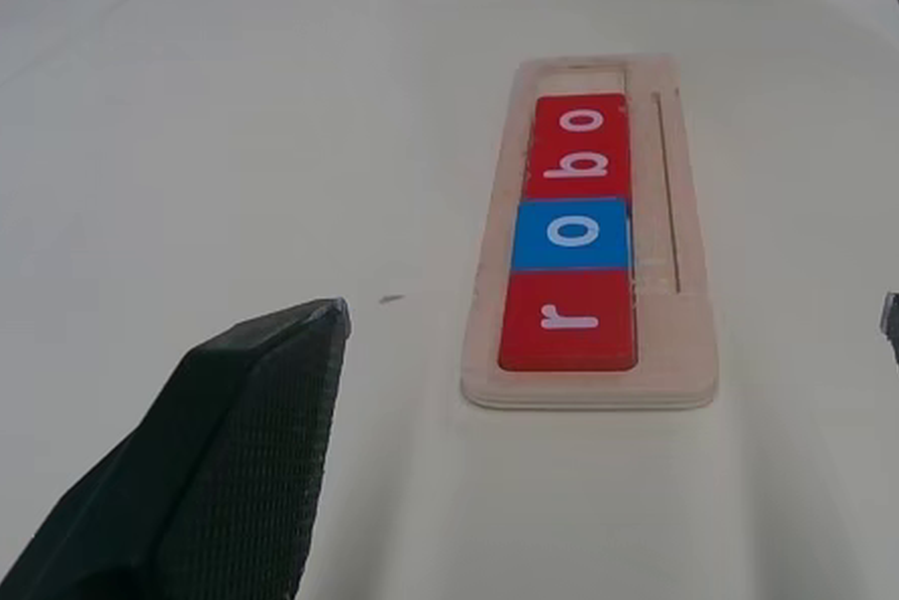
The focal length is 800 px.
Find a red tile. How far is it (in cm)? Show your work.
Pixel: (566, 322)
Opposite edges: (504, 321), (633, 321)
Span in the image = 633 - 504 = 129 px
Physical span ≈ 3.0 cm
Depth = focal length · physical span / span in the image = 800 · 3.0 / 129 = 18.6 cm
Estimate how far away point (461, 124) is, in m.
0.27
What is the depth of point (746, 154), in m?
0.25
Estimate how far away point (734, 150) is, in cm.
25.1
